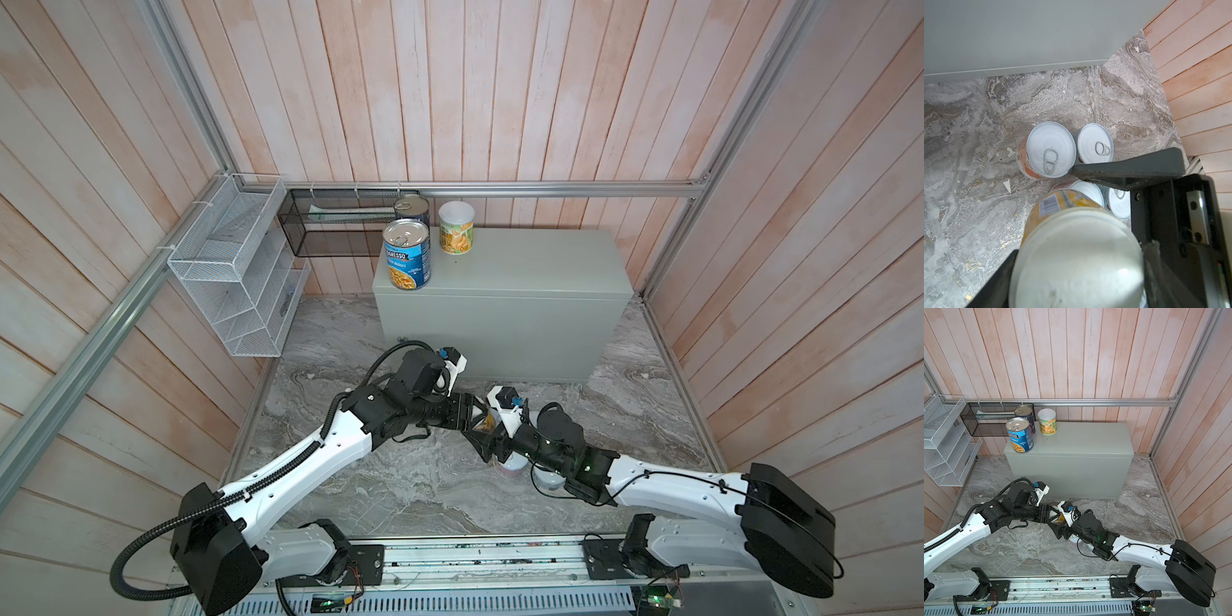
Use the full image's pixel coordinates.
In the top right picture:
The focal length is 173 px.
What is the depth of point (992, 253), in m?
0.238
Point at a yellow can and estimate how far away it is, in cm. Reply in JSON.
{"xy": [1066, 210], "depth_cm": 8.4}
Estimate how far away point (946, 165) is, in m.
0.223
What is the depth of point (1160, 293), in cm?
7.2
